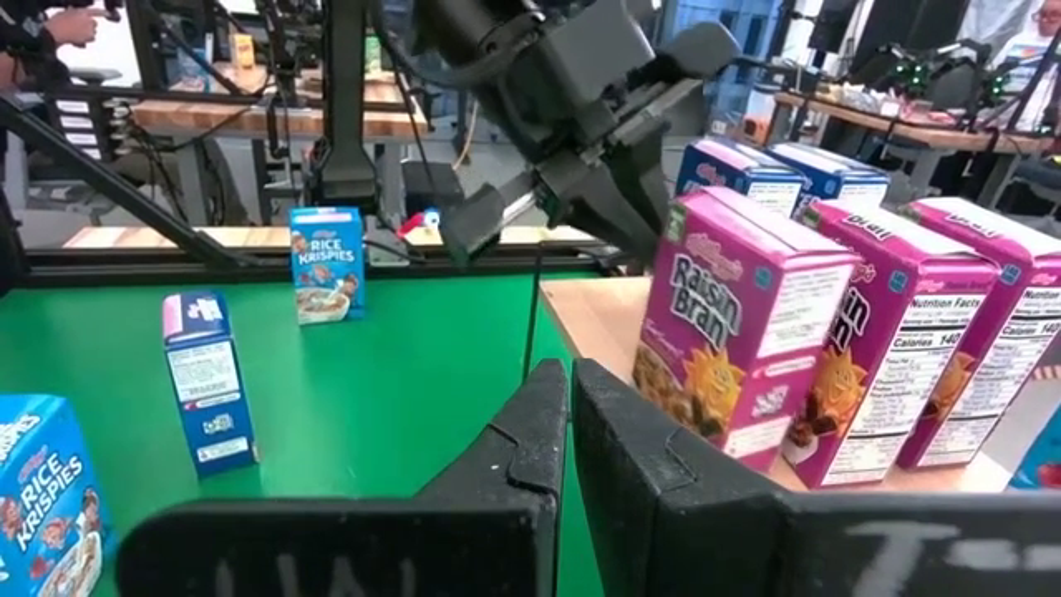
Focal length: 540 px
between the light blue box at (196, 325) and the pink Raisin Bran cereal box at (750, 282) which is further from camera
The light blue box.
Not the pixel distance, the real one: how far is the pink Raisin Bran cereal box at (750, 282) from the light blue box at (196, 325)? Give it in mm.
357 mm.
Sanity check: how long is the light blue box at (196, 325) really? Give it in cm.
13.8 cm.
